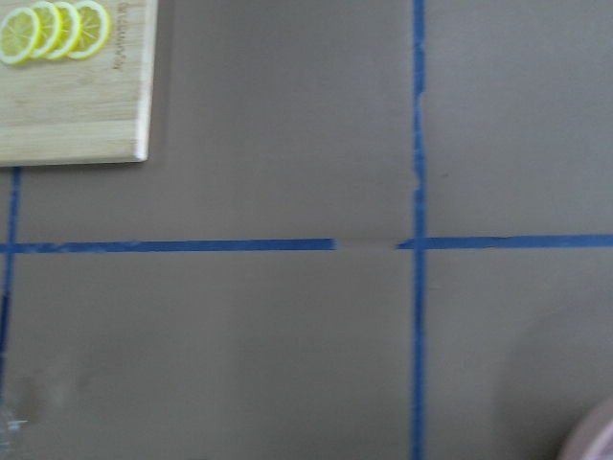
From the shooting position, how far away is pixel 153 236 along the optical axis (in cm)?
41.7

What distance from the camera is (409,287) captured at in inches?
14.69

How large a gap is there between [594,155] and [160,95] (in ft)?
1.282

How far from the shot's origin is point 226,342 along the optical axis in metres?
0.394

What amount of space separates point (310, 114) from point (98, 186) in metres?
0.219

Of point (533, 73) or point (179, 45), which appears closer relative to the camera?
point (533, 73)

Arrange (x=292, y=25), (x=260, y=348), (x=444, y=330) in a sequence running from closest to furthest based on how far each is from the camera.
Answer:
1. (x=444, y=330)
2. (x=260, y=348)
3. (x=292, y=25)

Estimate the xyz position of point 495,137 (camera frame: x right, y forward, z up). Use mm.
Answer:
(159, 375, 77)

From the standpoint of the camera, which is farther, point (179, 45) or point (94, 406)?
point (179, 45)

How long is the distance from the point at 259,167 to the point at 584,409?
33.1 cm

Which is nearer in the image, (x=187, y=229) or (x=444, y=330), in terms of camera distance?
(x=444, y=330)

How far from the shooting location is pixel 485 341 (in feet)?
1.177

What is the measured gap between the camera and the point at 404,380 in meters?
0.366

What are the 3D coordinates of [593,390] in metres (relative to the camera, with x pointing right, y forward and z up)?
(0.221, 0.341, -0.125)

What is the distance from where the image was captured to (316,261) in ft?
1.275

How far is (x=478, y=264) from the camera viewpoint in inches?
14.42

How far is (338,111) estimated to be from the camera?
1.315 ft

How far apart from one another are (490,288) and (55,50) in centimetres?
45.9

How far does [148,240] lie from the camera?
16.42 inches

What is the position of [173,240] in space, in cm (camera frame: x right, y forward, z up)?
(-12.5, 41.3, -1.1)

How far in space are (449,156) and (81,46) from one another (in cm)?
36.3

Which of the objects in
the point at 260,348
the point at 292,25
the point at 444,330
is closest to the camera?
the point at 444,330

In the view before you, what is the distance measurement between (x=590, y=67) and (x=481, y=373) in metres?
0.269
